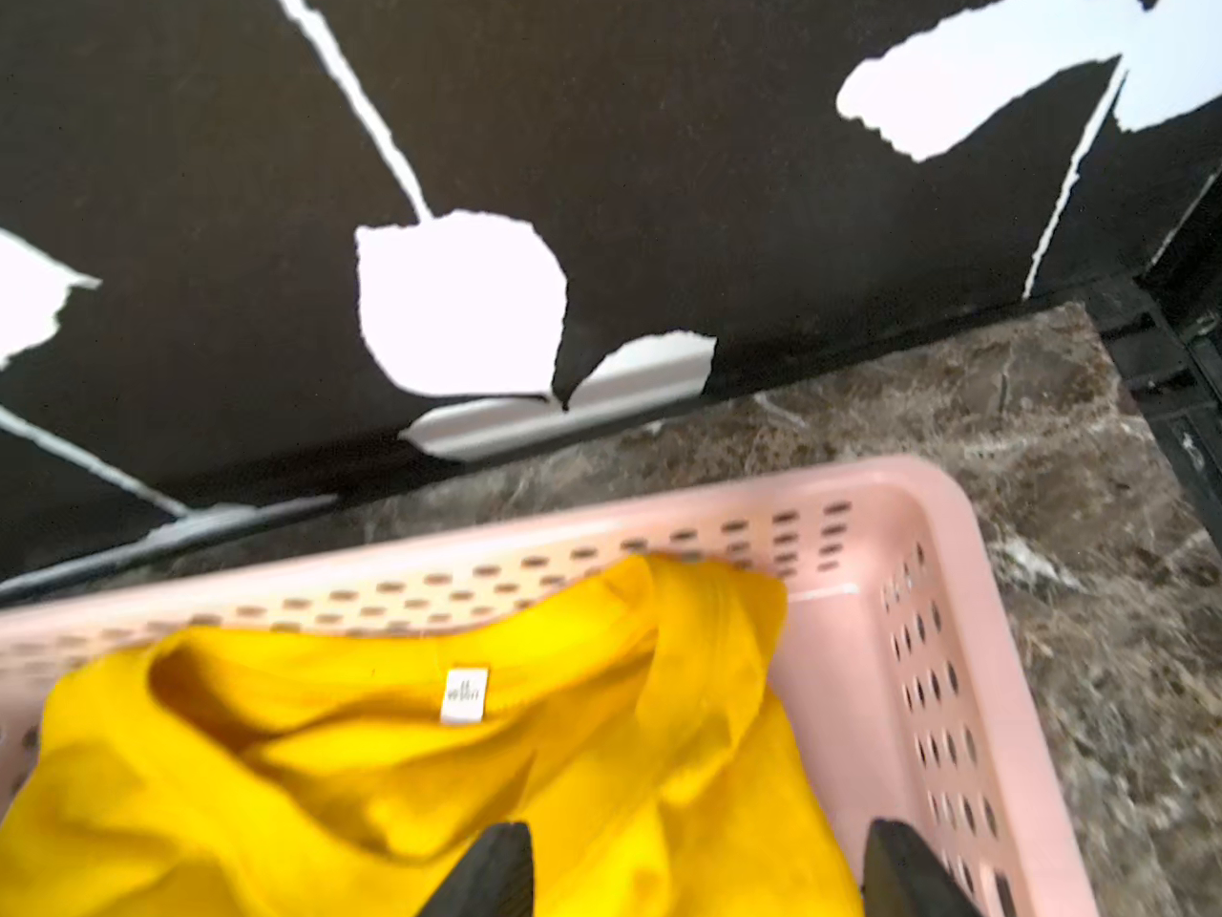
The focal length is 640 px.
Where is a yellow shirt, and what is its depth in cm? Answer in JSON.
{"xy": [254, 803], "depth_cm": 19.0}
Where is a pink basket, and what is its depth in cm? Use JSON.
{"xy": [878, 537], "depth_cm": 19.2}
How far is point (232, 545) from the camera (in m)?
0.288
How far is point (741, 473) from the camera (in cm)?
26.2
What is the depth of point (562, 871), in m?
0.154
